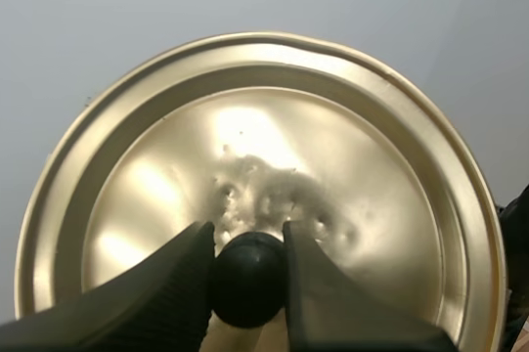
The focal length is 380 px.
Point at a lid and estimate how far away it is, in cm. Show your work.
Location: (244, 131)
Edges: (48, 161), (495, 220)
Apparent span = √((495 − 48)² + (220 − 161)²) = 451 px
Physical span ≈ 16.0 cm
Distance = focal length × physical span ÷ apparent span = 380 × 16.0 ÷ 451 = 13.5 cm
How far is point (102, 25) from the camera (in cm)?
39.8
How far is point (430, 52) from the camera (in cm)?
53.6
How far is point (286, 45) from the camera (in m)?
0.139
